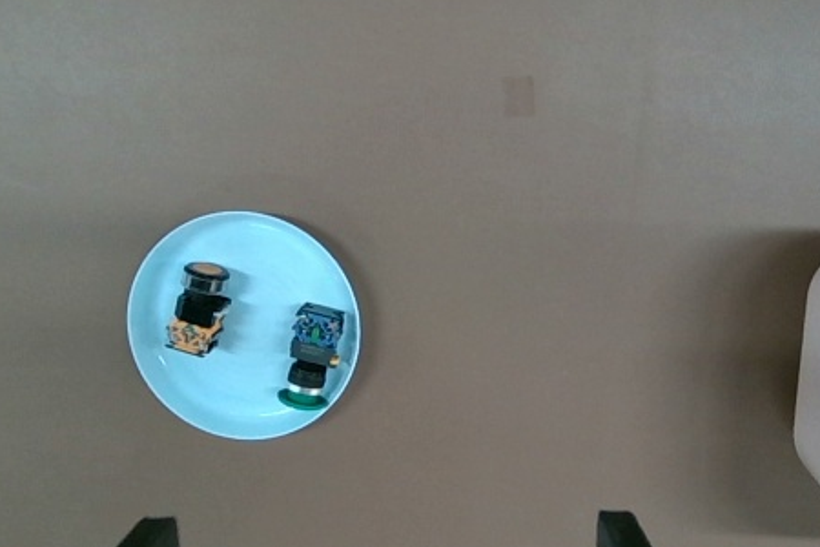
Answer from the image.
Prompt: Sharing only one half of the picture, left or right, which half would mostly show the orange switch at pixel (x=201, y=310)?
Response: Left.

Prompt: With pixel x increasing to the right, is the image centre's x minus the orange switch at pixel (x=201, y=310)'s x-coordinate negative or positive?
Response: Positive.

